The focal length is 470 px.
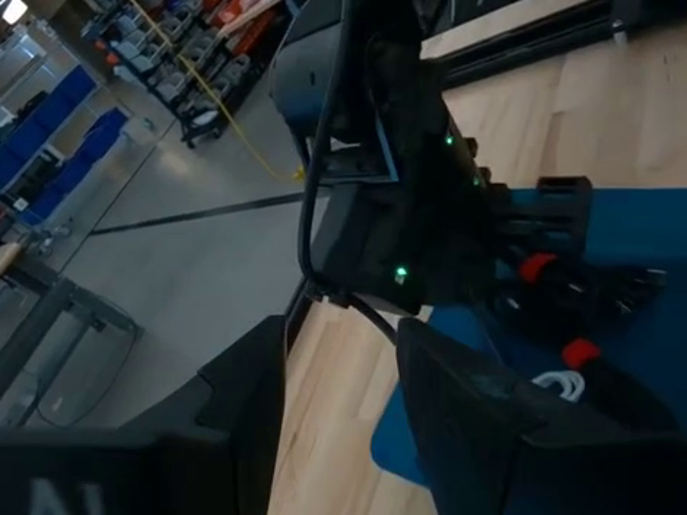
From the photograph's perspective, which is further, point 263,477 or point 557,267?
point 557,267

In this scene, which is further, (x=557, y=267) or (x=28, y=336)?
(x=28, y=336)

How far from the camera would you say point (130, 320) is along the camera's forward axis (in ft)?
8.608

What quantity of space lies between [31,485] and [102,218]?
5.248 meters

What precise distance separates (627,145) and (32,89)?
5.689 meters

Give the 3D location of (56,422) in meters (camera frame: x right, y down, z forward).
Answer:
(-1.631, 0.937, 2.530)

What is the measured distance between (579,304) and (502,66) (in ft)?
1.542

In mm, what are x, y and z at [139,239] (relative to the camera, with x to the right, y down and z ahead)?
(-1634, -139, 3651)

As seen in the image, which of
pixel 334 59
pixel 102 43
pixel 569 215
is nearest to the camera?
pixel 334 59

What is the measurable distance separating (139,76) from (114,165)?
1.726 metres

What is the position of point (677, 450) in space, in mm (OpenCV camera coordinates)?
(27, 15, 40)

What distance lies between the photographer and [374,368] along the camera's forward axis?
1.614ft

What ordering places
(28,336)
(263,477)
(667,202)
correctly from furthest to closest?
(28,336) > (667,202) > (263,477)

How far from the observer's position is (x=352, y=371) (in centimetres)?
50.5

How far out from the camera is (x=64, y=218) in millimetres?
4993

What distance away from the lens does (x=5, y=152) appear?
4.498m

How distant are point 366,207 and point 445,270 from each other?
0.260 ft

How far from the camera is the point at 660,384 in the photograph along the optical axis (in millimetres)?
339

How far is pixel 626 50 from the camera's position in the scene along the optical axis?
577 millimetres

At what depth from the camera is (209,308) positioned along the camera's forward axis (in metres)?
2.415

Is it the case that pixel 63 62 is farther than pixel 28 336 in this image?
Yes

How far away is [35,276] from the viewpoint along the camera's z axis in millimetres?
2337

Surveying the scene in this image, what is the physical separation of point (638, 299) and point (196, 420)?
1.295ft
